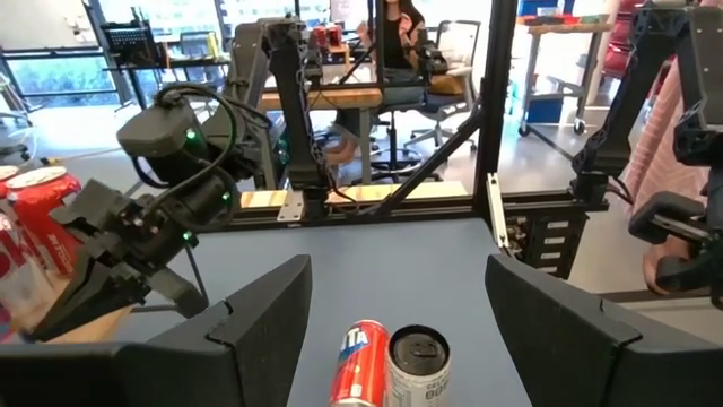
> After rotating the image 180 degrees, would the slim can at (418, 355) be shown higher than the red can at (41, 187)?
yes
> Reading this photo left to right like a line of text, which comes first, the slim can at (418, 355) or the red can at (41, 187)?
the red can
> Turn the image a quarter turn anticlockwise: which of the slim can at (418, 355) or the red can at (41, 187) is then nearer the left-hand edge?
the red can
> If one sentence says the red can at (41, 187) is not left of centre and another says the red can at (41, 187) is not right of centre, which sentence is wrong, the first or the second?
the first
